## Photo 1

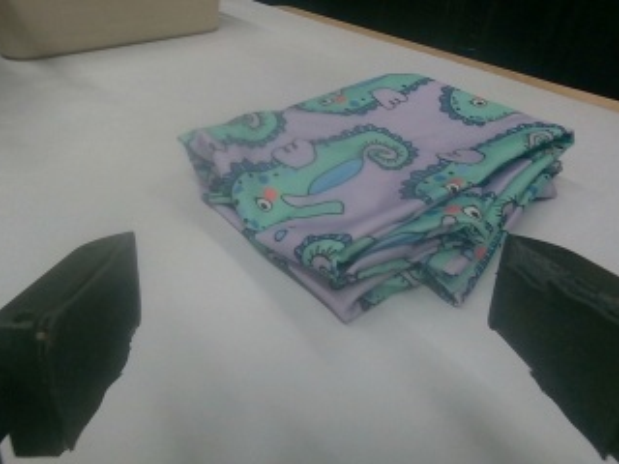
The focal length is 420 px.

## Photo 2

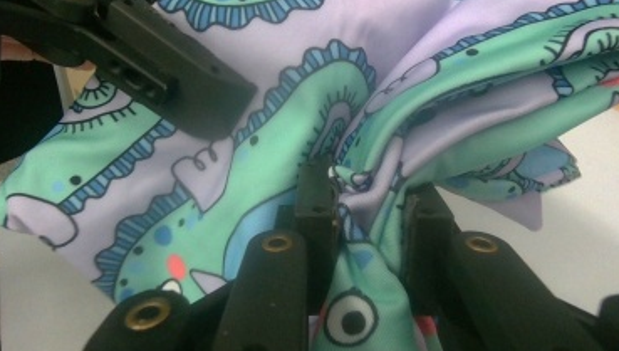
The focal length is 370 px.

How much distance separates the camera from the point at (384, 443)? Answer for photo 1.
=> About 0.138 metres.
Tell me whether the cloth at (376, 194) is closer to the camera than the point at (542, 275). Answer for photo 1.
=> No.
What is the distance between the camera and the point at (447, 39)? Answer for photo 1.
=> About 1.524 metres.
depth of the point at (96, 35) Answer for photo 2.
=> 0.089 metres or so.
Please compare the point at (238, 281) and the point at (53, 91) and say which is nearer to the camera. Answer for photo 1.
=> Going with the point at (238, 281).
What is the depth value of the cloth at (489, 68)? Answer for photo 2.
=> Maybe 0.081 metres.
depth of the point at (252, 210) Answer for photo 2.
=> Estimated at 0.086 metres.
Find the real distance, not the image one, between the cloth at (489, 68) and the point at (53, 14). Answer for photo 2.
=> Close to 0.101 metres.
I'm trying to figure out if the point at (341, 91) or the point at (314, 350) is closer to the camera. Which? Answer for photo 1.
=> The point at (314, 350) is nearer.
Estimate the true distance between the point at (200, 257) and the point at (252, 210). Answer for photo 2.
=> About 0.017 metres.
